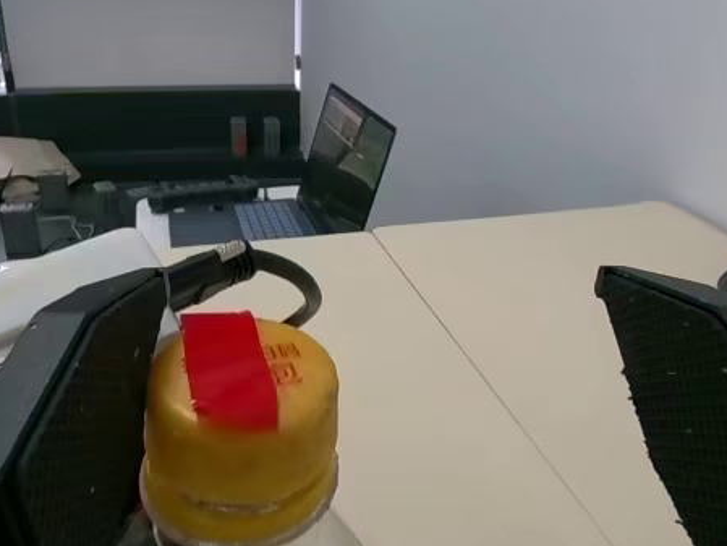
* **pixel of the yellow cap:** (240, 409)
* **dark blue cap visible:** no
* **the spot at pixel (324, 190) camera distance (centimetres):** 101.9
